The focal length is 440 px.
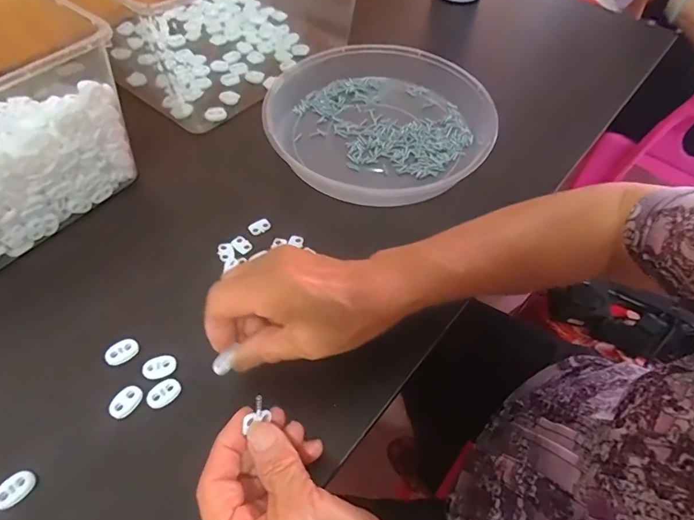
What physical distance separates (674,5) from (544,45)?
261mm

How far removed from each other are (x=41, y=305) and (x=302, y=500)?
288mm

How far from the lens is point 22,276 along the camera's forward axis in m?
0.373

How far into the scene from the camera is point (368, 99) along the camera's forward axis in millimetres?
523

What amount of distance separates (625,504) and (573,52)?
731 millimetres

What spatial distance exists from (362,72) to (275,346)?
39.6 centimetres

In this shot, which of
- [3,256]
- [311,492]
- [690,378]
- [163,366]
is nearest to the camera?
[311,492]

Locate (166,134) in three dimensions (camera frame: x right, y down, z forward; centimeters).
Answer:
(-19.5, -13.5, 47.8)

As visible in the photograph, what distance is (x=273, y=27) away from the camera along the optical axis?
59.8 cm

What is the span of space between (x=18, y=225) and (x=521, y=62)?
31.19 inches

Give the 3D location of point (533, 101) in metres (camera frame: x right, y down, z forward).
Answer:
(0.362, -0.308, 0.847)

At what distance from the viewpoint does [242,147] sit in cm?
46.9

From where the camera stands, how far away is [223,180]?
18.35 inches

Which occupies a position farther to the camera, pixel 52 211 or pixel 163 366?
pixel 52 211

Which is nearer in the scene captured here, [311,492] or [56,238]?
[311,492]

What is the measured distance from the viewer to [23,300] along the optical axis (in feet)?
1.195

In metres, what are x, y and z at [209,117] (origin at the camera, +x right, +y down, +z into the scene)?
(-0.151, -0.156, 0.486)

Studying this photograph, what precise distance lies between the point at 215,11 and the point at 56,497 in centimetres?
60.5

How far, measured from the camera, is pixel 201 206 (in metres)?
0.461

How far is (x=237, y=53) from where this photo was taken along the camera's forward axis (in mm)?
560

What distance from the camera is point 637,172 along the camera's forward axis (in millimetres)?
1015

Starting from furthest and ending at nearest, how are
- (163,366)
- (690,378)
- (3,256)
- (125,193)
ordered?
(125,193) → (3,256) → (163,366) → (690,378)

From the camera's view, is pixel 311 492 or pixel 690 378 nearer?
pixel 311 492
